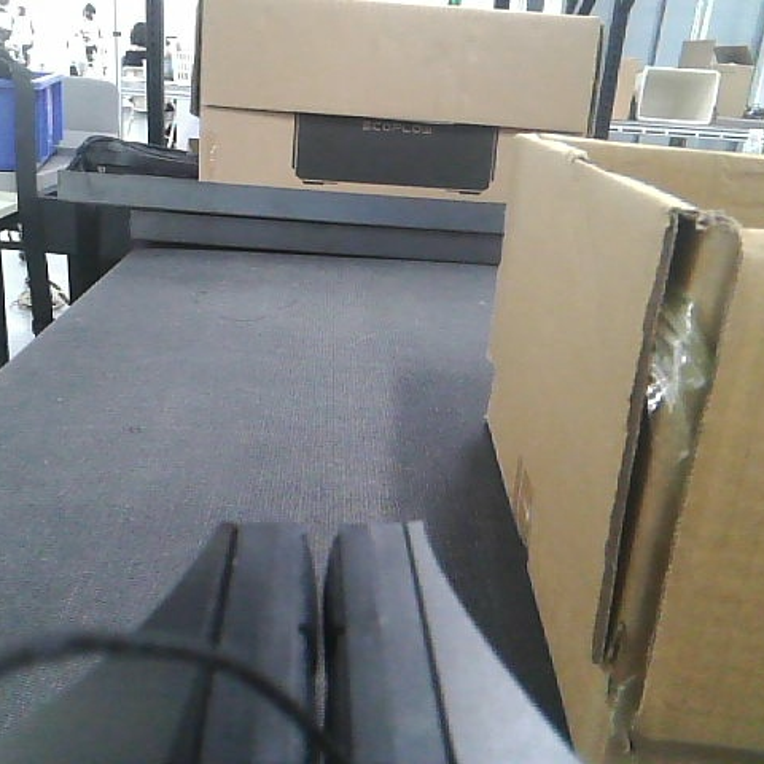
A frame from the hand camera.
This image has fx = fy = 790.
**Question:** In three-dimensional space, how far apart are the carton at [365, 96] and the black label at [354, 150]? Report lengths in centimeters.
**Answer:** 6.1 centimeters.

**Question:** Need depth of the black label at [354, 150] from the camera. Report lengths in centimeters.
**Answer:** 92.9 centimeters.

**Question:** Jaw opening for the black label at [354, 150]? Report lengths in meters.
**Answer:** 0.071 meters.

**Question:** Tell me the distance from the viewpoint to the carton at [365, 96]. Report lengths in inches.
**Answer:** 35.9 inches.

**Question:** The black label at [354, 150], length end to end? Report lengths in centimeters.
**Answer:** 23.8 centimeters.

